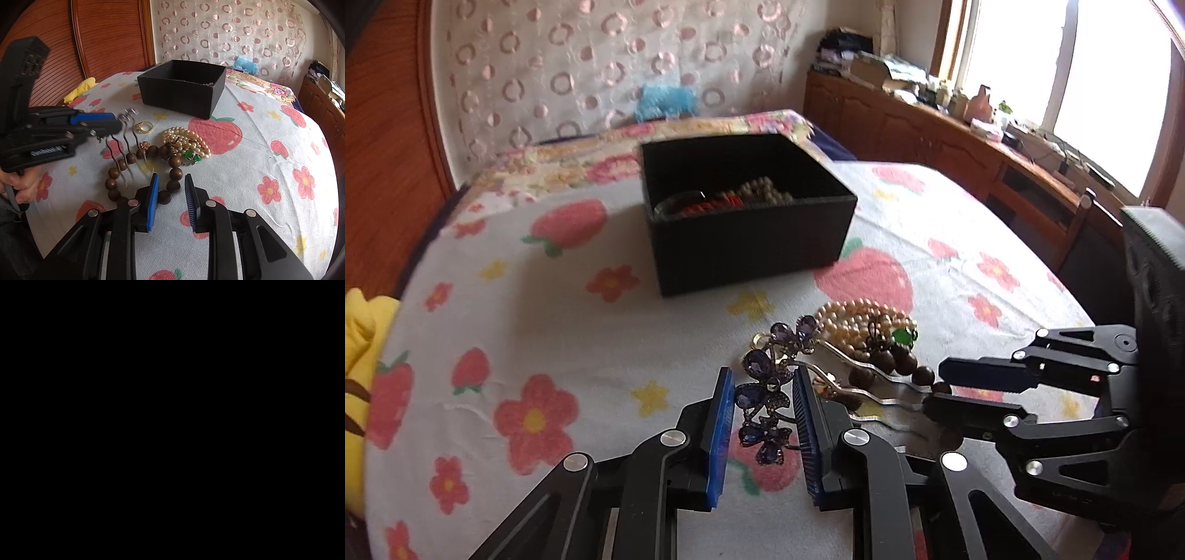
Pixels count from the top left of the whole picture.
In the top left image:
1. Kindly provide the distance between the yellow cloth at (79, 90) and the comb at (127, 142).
They're about 0.579m apart.
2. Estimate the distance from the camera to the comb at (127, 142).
Estimated at 0.177m.
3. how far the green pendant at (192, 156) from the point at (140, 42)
Around 1.375m.
